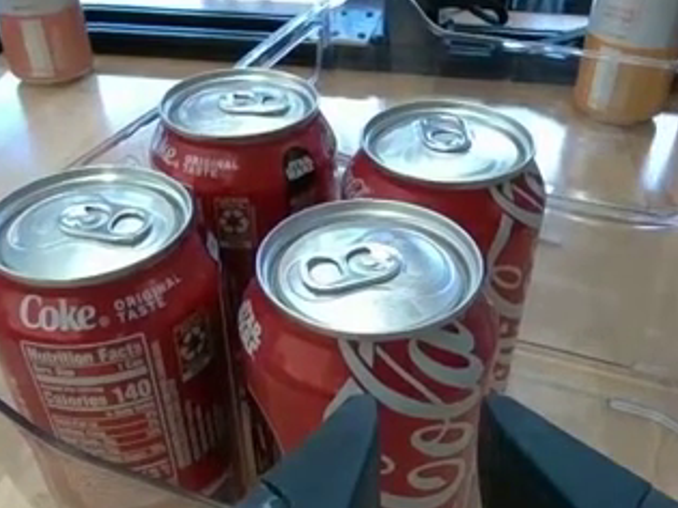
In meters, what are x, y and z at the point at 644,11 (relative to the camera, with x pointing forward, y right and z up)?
(0.468, 0.201, 0.158)

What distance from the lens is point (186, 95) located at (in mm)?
238

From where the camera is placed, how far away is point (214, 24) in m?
0.635

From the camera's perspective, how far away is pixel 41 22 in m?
0.536

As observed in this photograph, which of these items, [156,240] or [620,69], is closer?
[156,240]

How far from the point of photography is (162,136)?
0.736 ft

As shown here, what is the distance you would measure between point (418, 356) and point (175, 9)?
0.589 metres

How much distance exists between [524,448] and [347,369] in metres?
0.065

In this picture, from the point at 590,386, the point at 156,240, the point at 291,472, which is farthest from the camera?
the point at 590,386

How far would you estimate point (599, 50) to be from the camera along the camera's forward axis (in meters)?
0.497

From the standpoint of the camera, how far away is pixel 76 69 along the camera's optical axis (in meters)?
0.566

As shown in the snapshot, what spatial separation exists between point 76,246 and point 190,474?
0.236 ft

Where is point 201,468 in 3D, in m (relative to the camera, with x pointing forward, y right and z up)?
(0.195, -0.039, -0.061)

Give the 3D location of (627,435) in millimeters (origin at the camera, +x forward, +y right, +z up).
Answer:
(281, 119, -75)

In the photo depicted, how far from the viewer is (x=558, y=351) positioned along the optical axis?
0.322m

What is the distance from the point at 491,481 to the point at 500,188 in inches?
4.65

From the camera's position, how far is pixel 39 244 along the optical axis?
16.9 centimetres

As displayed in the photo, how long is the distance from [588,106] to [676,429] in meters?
0.296

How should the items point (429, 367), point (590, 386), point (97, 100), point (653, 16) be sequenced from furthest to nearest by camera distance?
point (97, 100) > point (653, 16) > point (590, 386) > point (429, 367)

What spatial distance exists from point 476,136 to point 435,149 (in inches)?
0.69

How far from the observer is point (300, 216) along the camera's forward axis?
175 millimetres

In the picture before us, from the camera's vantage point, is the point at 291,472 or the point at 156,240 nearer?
the point at 291,472
